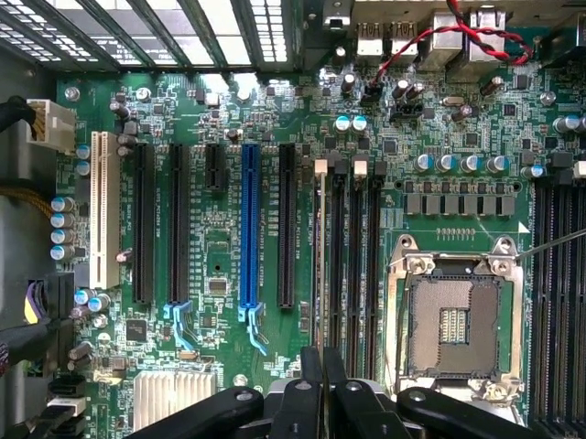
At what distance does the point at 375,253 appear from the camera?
7.99 inches

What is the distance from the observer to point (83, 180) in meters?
0.205

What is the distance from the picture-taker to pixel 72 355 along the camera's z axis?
19.8cm

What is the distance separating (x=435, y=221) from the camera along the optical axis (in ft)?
0.668

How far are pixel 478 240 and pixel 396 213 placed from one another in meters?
0.049

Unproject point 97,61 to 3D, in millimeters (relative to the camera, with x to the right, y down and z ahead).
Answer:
(-107, -89, 195)

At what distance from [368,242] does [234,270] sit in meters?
0.078

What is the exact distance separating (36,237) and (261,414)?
178 millimetres

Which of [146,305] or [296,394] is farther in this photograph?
[146,305]

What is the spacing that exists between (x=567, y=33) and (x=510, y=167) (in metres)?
0.070

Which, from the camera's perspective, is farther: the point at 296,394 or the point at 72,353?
the point at 72,353

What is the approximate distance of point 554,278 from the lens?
0.661 feet

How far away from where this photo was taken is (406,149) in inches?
8.02

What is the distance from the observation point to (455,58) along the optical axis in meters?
0.187

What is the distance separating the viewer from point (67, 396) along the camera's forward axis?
0.208 m

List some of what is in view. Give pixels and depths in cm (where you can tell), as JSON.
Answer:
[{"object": "ram", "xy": [320, 255]}, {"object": "CPU socket", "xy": [456, 321], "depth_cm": 20.4}]

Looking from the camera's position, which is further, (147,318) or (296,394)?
(147,318)

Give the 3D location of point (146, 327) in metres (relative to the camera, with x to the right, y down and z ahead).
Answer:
(-0.085, 0.061, 0.209)
